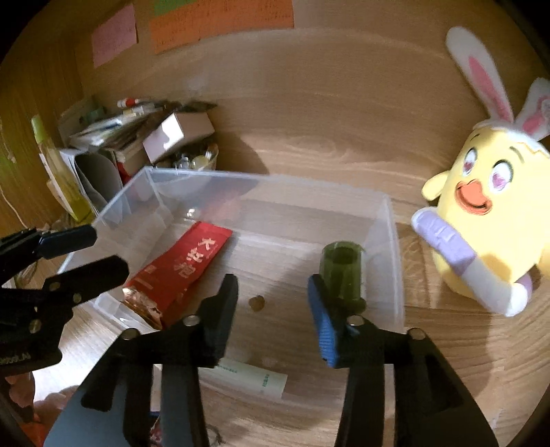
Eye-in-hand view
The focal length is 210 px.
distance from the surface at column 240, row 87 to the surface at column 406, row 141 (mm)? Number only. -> 212
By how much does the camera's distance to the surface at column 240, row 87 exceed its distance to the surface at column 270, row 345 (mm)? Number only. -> 67
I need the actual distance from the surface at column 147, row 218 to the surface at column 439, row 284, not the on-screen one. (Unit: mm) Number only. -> 340
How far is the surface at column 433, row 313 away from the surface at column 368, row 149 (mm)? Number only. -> 200
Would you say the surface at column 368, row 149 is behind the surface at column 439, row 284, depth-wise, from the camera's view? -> yes
